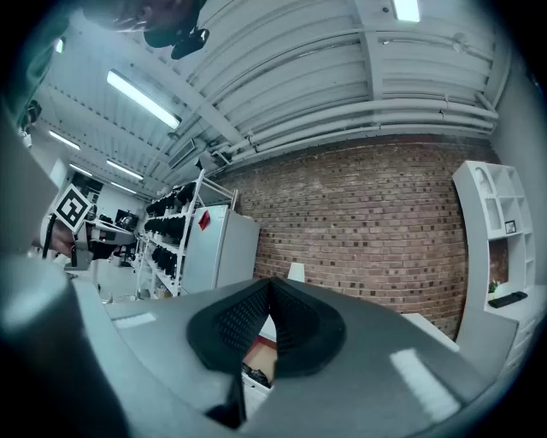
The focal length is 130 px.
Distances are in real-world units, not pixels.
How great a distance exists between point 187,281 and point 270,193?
51.82 inches

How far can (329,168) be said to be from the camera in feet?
4.249

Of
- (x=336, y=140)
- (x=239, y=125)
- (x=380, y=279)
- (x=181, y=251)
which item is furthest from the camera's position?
(x=239, y=125)

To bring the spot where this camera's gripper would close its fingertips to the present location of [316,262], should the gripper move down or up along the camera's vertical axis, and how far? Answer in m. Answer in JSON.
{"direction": "down", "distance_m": 0.377}

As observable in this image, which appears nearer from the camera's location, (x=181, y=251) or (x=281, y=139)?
(x=181, y=251)

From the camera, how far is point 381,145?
1.045 metres

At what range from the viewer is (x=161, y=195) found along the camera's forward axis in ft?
8.656

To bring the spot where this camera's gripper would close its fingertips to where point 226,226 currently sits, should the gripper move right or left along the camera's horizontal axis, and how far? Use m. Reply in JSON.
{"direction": "left", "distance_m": 0.351}

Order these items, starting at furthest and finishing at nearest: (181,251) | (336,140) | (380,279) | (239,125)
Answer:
(239,125)
(336,140)
(181,251)
(380,279)

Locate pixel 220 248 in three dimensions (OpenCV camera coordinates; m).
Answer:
(-0.392, 0.263, 0.958)

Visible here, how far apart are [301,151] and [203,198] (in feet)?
5.181

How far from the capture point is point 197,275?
97.0cm

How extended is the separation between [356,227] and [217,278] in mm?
1233

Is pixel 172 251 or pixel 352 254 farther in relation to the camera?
pixel 172 251

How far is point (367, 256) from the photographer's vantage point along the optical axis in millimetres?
897

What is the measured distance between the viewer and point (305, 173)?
1.434m

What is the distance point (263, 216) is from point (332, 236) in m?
0.811

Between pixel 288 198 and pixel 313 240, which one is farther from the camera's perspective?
pixel 288 198

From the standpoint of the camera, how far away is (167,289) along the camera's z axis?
1.341 metres

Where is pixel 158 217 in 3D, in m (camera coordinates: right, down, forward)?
(-1.995, 0.053, 1.896)

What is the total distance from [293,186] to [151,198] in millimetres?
5809

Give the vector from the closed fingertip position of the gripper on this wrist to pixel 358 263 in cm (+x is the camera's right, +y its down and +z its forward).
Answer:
(73.8, 34.8, 81.4)

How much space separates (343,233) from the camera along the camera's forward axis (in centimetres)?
105.7

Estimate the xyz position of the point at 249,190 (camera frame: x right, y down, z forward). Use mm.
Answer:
(-291, -349, 1819)

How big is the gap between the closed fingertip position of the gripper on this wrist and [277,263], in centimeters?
126.9

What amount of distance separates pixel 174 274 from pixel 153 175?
3.999 meters

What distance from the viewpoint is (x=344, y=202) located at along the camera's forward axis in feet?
3.685
